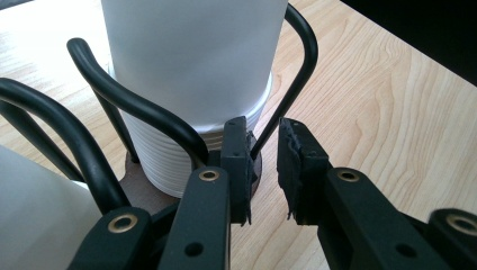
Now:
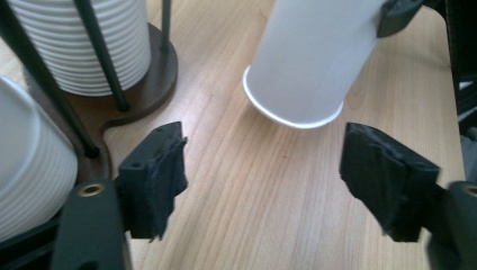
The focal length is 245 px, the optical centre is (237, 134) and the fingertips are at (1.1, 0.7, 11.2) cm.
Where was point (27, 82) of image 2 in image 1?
[127, 169]
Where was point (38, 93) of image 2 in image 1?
[131, 182]
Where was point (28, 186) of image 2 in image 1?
out of view
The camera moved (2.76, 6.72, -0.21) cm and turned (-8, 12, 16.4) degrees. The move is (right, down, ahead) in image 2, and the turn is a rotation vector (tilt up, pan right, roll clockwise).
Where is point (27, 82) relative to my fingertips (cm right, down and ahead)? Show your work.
Same point in image 1: (127, 169)
Lens distortion: small
Without the rotation = (127, 169) rotated by (8, -12, -16.4) degrees = (73, 177)
Parallax in y = 177 - 82 = 95 px
Pixels from centre = 177 - 134 = 43 px
Depth = (focal length * move down - pixels from centre * move ahead) / parallax = (245 * 6.72 - 43 * (-0.21)) / 95 = (1646.4 - (-9.03)) / 95 = 1655.43 / 95 = 17.4 cm
Right of the camera: about -15.1 cm
Down from the camera: about -3.8 cm
From the fingertips = (right, down, depth) - fingertips = (-15.1, -3.8, 17.4) - (1.1, 0.7, 11.2) = (-16.2, -4.5, 6.2) cm
Between the fingers? no
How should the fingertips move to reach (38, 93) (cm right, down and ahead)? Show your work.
Same point in image 1: (131, 182)
Lens distortion: small
Without the rotation = (131, 182) rotated by (8, -12, -16.4) degrees = (83, 189)
Parallax in y = 189 - 93 = 96 px
Pixels from centre = 189 - 134 = 55 px
Depth = (focal length * move down - pixels from centre * move ahead) / parallax = (245 * 6.72 - 55 * (-0.21)) / 96 = (1646.4 - (-11.55)) / 96 = 1657.95 / 96 = 17.3 cm
Right of the camera = (x - centre x) * depth / focal length = (38 - 237) * 17.3 / 245 = -14.1 cm
Down from the camera = (y - centre y) * depth / focal length = (93 - 134) * 17.3 / 245 = -2.9 cm
From the fingertips = (right, down, depth) - fingertips = (-14.1, -2.9, 17.3) - (1.1, 0.7, 11.2) = (-15.2, -3.6, 6.1) cm
Between the fingers? no
